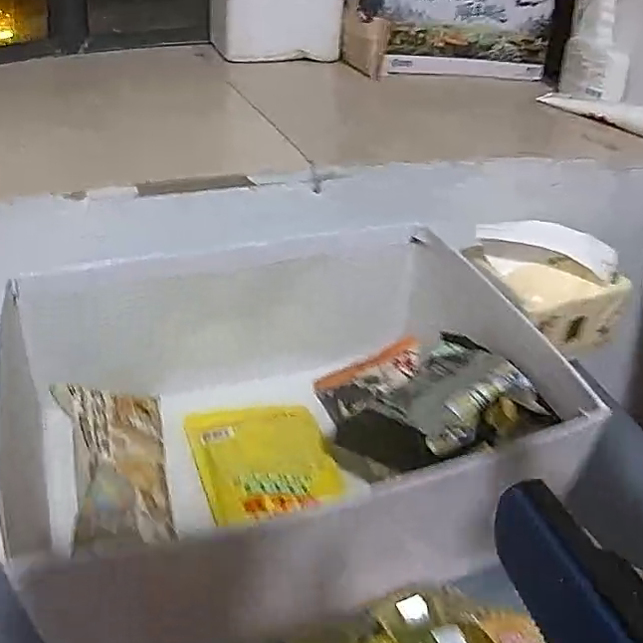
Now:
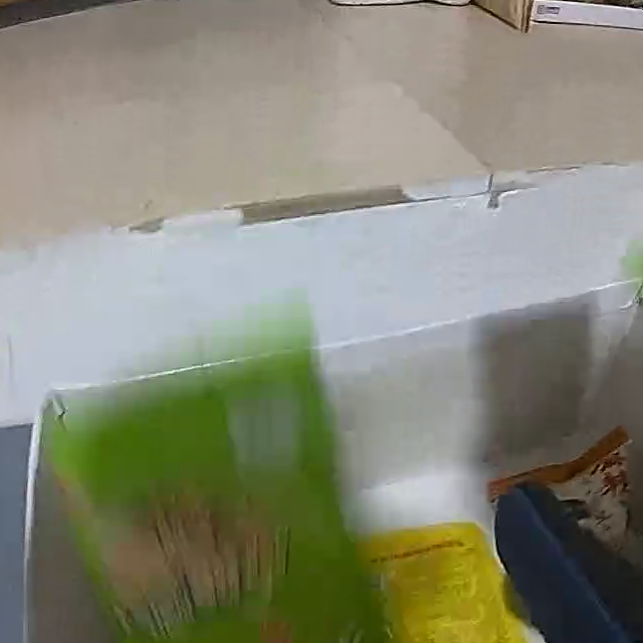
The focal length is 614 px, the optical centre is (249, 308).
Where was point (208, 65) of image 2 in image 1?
[122, 103]
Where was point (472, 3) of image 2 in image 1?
[340, 60]
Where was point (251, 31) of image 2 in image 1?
[158, 80]
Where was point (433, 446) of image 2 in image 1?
[269, 346]
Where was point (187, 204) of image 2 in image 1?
[102, 183]
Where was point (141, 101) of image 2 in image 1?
[72, 125]
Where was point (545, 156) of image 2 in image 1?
[360, 158]
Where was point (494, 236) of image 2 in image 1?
[320, 213]
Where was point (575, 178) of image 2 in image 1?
[382, 172]
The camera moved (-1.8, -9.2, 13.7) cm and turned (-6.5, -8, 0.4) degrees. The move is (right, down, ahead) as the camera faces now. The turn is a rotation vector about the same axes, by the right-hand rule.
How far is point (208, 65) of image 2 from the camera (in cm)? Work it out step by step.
Same point in image 1: (122, 103)
Lens distortion: too large to triangulate
Depth ≈ 47.5 cm
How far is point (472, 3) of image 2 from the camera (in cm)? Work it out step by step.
Same point in image 1: (340, 60)
Lens distortion: too large to triangulate
Depth ≈ 61.3 cm
